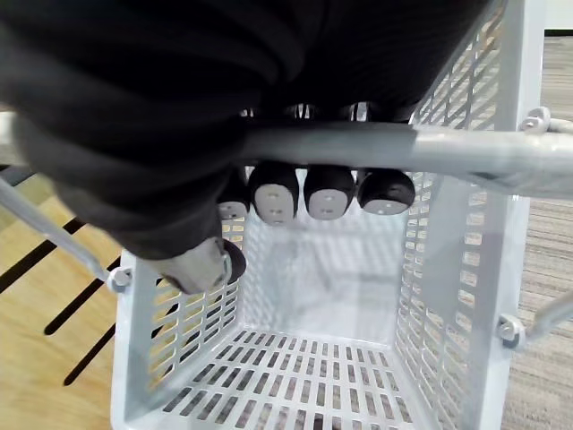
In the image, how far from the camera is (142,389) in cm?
20.1

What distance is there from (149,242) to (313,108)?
0.193 feet

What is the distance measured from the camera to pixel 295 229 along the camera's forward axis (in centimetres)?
36.3

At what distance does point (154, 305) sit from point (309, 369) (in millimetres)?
171

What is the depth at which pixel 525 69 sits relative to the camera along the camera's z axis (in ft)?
0.41

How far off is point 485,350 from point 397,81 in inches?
5.84

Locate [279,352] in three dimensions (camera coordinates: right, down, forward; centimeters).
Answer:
(0.0, 14.5, 30.8)

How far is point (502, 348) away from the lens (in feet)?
0.45

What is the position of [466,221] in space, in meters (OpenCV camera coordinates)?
(0.120, -0.002, 0.172)

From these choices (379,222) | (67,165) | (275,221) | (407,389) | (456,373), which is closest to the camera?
(67,165)

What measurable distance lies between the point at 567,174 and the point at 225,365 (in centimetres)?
29.0

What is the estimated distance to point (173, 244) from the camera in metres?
0.07

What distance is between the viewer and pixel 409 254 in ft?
1.01

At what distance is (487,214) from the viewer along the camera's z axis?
149 mm

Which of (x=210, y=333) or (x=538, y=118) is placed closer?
(x=538, y=118)

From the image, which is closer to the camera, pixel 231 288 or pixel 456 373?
pixel 456 373

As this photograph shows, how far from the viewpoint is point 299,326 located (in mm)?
359

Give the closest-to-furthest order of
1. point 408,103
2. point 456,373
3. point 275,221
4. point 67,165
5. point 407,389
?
point 67,165, point 408,103, point 275,221, point 456,373, point 407,389

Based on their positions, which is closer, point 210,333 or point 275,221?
point 275,221

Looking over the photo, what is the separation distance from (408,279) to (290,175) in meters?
0.27

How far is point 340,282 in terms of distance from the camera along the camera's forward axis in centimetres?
35.2

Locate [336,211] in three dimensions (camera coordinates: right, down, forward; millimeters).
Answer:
(20, -5, 93)
